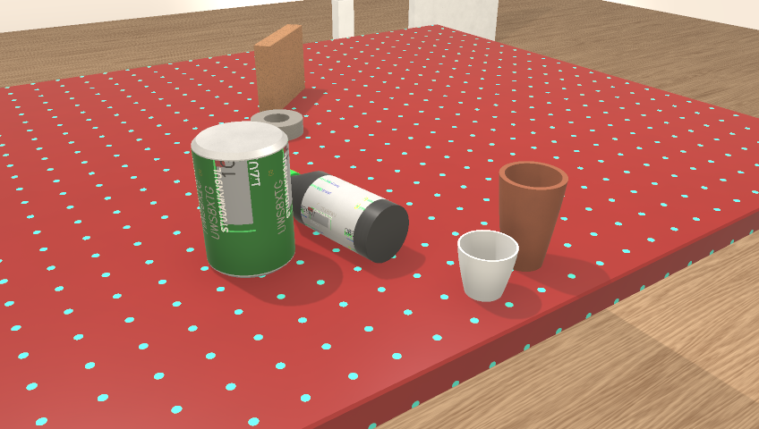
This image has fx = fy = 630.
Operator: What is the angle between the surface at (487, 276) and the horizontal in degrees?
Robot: 80 degrees
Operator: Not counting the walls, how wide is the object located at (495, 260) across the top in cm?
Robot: 4.3 cm
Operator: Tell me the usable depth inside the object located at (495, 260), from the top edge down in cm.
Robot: 3.9 cm
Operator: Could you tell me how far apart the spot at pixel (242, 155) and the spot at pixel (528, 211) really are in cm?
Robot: 22.1 cm
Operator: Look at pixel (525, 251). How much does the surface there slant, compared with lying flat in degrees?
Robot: 82 degrees
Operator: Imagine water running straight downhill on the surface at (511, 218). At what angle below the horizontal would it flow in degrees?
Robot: 83 degrees
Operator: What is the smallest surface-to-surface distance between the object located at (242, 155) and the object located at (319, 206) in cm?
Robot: 1.3 cm
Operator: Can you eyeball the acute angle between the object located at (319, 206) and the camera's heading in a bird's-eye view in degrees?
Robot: 46 degrees
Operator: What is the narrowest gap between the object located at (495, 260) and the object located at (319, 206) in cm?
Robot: 6.0 cm
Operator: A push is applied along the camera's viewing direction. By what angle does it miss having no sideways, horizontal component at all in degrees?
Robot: 61 degrees
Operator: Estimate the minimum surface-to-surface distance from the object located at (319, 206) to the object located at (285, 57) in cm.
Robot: 25.6 cm
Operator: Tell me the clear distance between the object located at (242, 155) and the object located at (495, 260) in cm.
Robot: 13.7 cm
